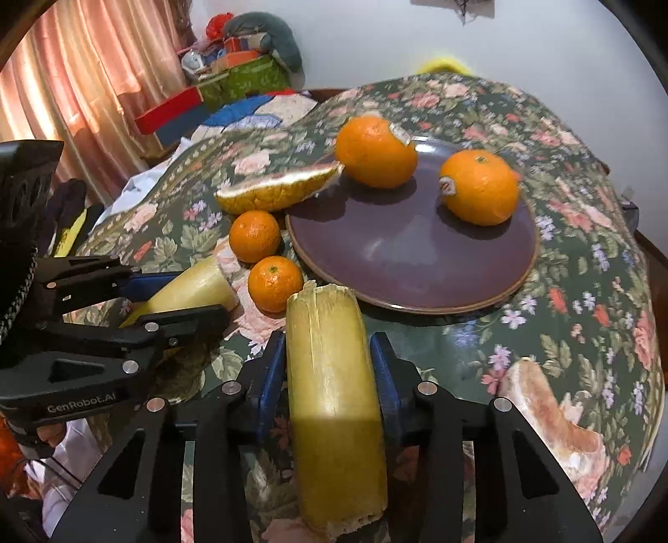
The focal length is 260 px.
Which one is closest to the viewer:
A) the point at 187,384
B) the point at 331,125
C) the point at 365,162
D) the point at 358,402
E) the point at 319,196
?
the point at 358,402

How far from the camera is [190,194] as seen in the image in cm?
23.8

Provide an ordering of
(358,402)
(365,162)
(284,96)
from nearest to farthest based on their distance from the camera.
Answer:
(358,402) < (365,162) < (284,96)

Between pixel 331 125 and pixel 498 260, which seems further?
pixel 331 125

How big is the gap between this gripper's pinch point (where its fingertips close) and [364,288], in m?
0.039

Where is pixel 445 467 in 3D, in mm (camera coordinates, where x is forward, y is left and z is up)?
(45, -29, -47)

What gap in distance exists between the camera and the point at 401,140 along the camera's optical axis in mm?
161

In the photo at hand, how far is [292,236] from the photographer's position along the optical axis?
0.168 meters

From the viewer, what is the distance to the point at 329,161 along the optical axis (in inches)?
8.58

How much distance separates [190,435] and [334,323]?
0.225 ft

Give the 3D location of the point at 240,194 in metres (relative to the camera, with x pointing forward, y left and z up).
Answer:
(0.175, 0.062, 0.060)

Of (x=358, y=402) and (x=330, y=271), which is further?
(x=330, y=271)

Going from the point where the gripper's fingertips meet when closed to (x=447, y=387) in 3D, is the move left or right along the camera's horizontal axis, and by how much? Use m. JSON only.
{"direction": "right", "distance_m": 0.059}

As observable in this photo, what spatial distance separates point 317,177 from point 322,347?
0.112 m

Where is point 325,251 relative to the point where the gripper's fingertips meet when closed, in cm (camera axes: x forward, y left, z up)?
(3.9, 0.2, 5.3)

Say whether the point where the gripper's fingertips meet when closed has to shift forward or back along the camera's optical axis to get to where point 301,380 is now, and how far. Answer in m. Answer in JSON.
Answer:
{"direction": "back", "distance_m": 0.038}

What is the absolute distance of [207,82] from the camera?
3.595 ft

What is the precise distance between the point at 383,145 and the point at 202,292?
5.94 inches

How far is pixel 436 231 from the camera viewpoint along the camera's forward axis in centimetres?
17.1

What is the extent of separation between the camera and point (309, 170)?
6.63 inches

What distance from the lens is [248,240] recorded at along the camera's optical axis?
162 millimetres

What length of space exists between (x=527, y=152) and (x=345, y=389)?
40.4 cm

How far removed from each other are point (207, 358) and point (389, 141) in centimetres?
18.3

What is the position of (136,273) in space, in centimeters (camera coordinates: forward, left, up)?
(13.0, 11.8, 0.2)

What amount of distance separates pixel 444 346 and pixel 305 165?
0.206 metres

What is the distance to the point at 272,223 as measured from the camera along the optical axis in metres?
0.168
